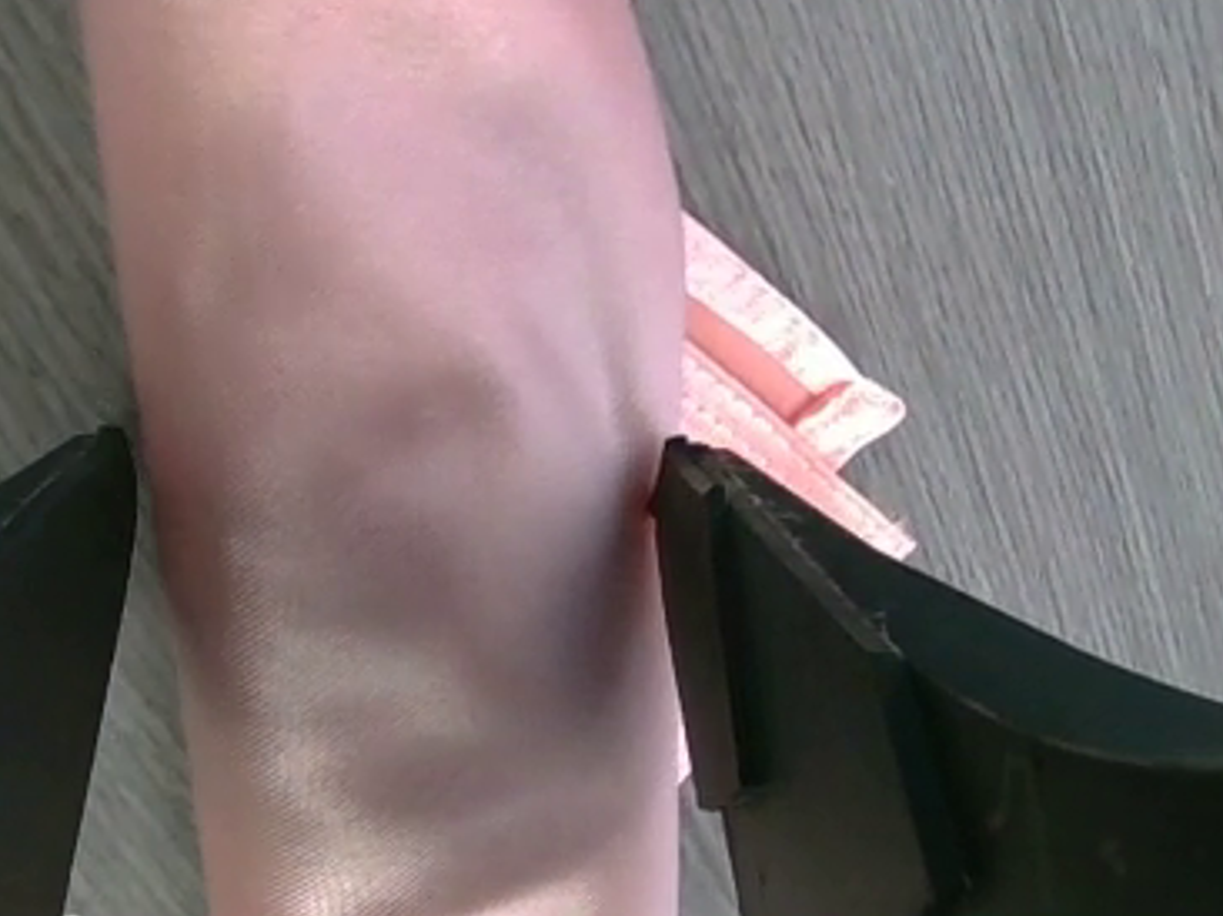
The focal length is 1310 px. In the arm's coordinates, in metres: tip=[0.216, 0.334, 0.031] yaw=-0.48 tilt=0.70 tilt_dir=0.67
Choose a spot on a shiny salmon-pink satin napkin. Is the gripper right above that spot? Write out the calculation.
Shiny salmon-pink satin napkin: at (392, 188)
Where the gripper would land: (398, 481)
Error right in the image ≈ -0.006 m
Error up in the image ≈ 0.036 m
Image right, in the arm's axes = (cos(yaw), sin(yaw)) = (cos(-0.48), sin(-0.48)) = (0.887, -0.462)
Image up, in the arm's axes = (-sin(yaw), cos(yaw)) = (0.462, 0.887)
Move = error right · image right + error up · image up = -0.006 · (0.887, -0.462) + 0.036 · (0.462, 0.887) = (0.011, 0.035) m
Target = tip + move = (0.216, 0.334) + (0.011, 0.035) = (0.227, 0.369) m
Length of the move = √(0.011² + 0.035²) = 0.037 m
Lined up (within 0.02 m)? 0.037 ≥ 0.02, so no
